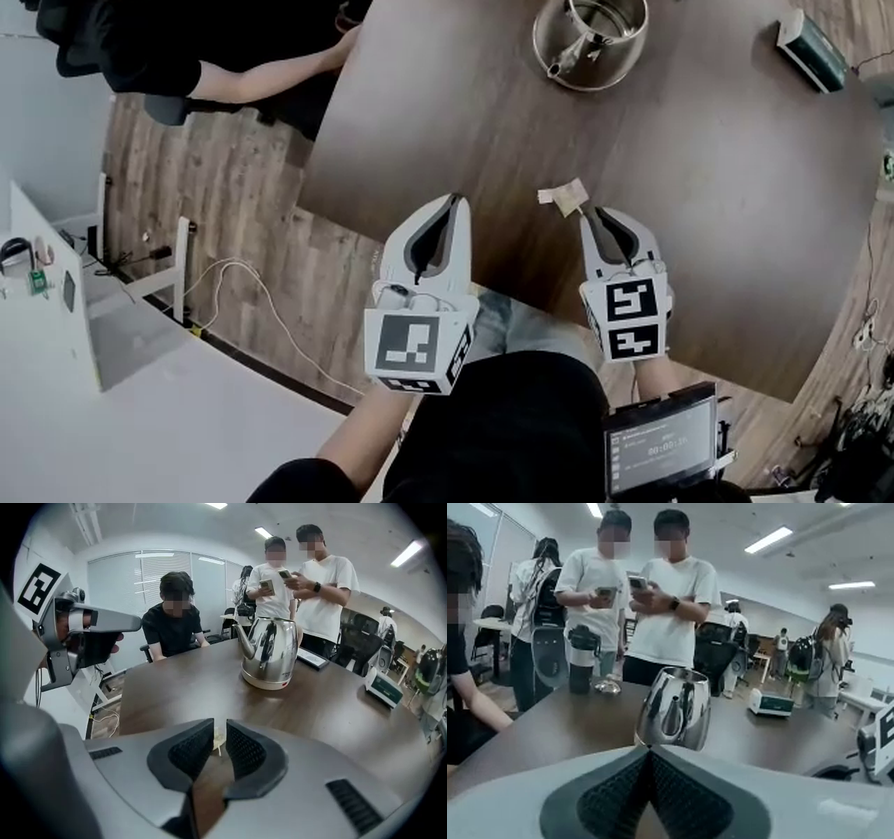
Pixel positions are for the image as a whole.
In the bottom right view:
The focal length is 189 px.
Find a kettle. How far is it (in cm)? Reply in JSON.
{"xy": [674, 708], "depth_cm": 29.0}
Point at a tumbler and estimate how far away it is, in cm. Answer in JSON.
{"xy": [583, 659], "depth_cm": 55.9}
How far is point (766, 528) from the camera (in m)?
3.461
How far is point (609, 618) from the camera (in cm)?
111.7
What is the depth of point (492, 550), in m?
2.146
